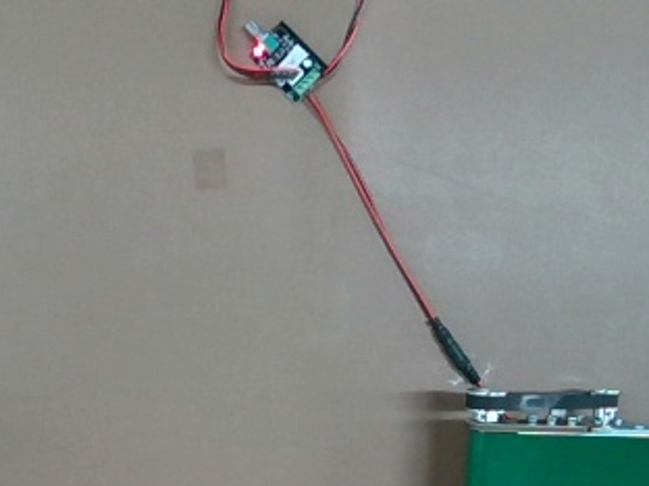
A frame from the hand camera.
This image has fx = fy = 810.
Q: Estimate the true distance between the small circuit board @ <286, 59> and the point at <286, 316>.
a) 4.6 inches
b) 7.4 inches
A: b
Q: In the actual world, the point at <256, 441> is how far from the point at <319, 106>?
a) 2.7 inches
b) 5.2 inches
c) 10.0 inches
d) 19.2 inches
A: c
Q: What's the depth to the point at <437, 150>?
a) 50.1 inches
b) 24.8 inches
c) 101.3 inches
d) 204.9 inches
A: b
Q: At what distance from the camera does the small circuit board @ <286, 59> appear?
a) 23.9 inches
b) 41.5 inches
A: a
